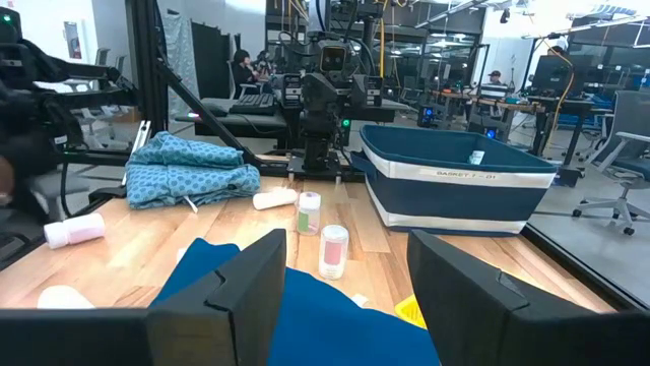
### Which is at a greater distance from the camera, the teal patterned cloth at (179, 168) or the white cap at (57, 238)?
The teal patterned cloth.

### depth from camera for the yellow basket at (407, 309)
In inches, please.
~11.4 in.

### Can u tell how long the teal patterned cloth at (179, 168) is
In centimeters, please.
~23.1 cm.

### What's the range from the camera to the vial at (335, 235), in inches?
~15.3 in.

